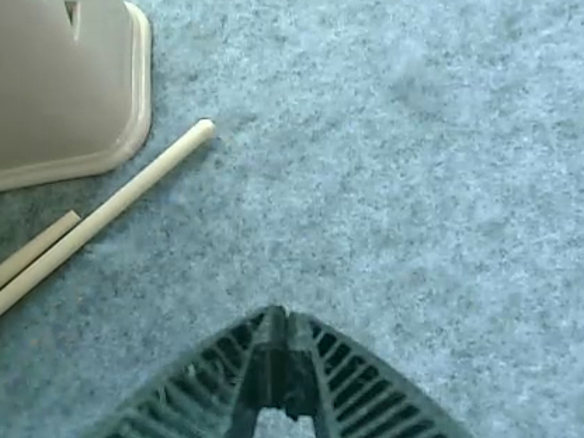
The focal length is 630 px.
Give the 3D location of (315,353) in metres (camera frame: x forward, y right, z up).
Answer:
(0.111, 0.004, -0.023)

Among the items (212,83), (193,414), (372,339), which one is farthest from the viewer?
(212,83)

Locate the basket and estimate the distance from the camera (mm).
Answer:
[3, 37], 159 mm

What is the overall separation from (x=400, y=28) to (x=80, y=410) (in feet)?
0.51

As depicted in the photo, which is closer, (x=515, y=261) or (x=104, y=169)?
(x=515, y=261)

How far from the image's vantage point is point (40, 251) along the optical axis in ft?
0.65

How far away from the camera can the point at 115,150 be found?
0.680 ft

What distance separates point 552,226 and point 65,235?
145 mm

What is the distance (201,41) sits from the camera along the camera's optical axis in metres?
0.23

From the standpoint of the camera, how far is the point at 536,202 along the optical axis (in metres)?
0.18

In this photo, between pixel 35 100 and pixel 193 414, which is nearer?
pixel 193 414

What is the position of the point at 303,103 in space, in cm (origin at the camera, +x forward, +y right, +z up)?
(20.7, 0.4, 3.8)

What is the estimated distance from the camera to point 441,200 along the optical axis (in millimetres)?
183

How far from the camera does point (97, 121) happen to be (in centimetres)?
19.7

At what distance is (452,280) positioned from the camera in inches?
6.79

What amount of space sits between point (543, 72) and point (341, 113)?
6.5 centimetres

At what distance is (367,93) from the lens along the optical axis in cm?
20.4

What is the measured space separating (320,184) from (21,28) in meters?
0.09
